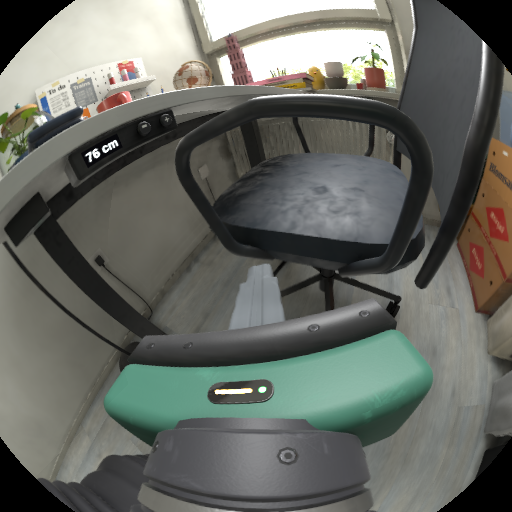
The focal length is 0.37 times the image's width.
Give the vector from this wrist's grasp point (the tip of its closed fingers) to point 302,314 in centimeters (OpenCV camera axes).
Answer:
(18.3, 21.8, 54.4)

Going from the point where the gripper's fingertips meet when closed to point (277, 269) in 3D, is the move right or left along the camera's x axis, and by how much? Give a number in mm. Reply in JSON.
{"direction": "right", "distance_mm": 41}

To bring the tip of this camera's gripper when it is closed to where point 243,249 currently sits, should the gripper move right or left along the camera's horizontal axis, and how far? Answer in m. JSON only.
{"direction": "left", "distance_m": 0.027}

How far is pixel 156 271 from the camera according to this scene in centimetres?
91.7

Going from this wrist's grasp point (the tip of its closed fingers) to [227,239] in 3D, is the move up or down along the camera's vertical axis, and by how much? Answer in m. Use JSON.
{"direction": "up", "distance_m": 0.046}

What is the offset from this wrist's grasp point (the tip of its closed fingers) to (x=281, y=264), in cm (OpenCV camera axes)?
(5.1, -0.1, 23.1)

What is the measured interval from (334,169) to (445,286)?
82.9 cm

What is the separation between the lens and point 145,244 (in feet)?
2.730

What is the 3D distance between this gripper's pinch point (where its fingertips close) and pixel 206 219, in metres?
0.142

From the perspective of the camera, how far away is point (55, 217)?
0.747 feet

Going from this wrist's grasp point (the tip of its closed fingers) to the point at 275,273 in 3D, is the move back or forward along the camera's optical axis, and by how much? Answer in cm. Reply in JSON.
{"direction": "forward", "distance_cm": 22.1}

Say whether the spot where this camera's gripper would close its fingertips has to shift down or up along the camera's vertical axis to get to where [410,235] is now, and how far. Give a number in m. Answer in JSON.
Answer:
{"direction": "up", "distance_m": 0.040}

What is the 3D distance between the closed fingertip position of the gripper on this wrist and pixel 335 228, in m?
0.155

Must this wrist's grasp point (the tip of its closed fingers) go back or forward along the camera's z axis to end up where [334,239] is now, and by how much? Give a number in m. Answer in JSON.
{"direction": "forward", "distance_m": 0.074}

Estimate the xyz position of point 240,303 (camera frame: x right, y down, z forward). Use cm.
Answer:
(-1.0, 3.0, 11.6)

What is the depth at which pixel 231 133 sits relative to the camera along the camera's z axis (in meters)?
1.029

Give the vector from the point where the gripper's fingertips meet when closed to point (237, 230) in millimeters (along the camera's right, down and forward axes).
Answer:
(-40, -66, 158)

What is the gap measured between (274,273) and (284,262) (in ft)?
0.117

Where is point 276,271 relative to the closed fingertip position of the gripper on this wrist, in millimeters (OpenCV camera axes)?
(39, 14, 224)
